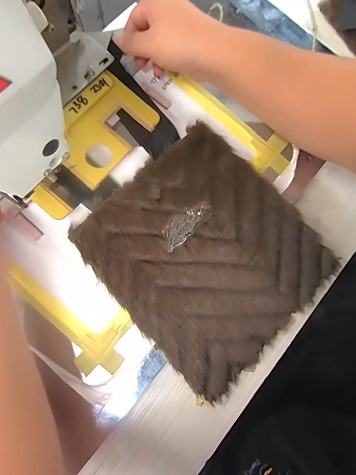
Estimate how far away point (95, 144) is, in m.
0.32
